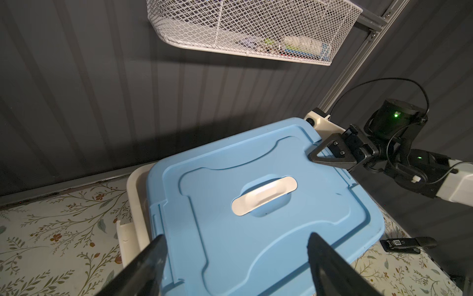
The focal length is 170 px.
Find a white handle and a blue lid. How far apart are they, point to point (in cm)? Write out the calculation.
White handle: at (279, 187), depth ≈ 26.8 cm
Blue lid: at (234, 255), depth ≈ 21.1 cm
Difference across the image ≈ 10.0 cm
Depth difference = 26.8 - 21.1 = 5.7 cm
Straight-line distance = √(difference across the image² + depth difference²) = √(10.0² + 5.7²) = 11.5 cm
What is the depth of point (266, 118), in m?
0.673
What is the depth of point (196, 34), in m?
0.218
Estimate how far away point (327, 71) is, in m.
0.656
